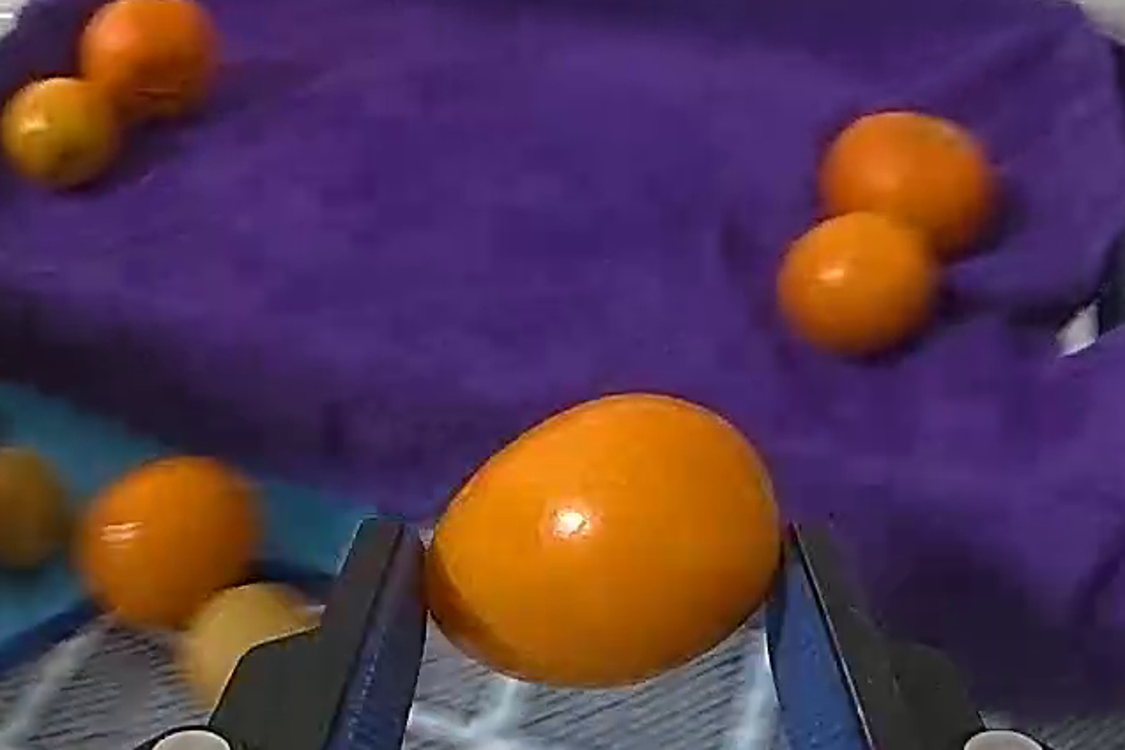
Width of the small orange seen at (864,271) greater than 20 mm?
Options: Yes | No
Yes
hey which is further back, the small orange seen at (864,271) or the purple towel
Options: the small orange | the purple towel
the purple towel
